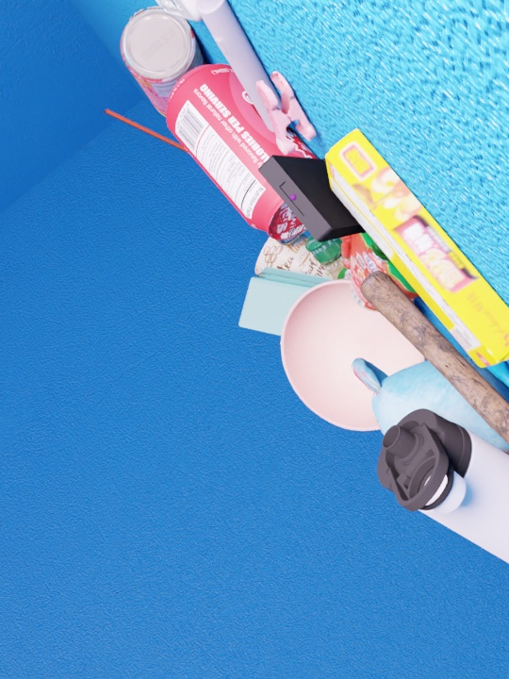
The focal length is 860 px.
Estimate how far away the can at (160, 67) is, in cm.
81.6
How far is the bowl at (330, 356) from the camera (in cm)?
84.1
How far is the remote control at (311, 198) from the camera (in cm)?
56.1
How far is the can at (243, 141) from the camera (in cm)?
69.2
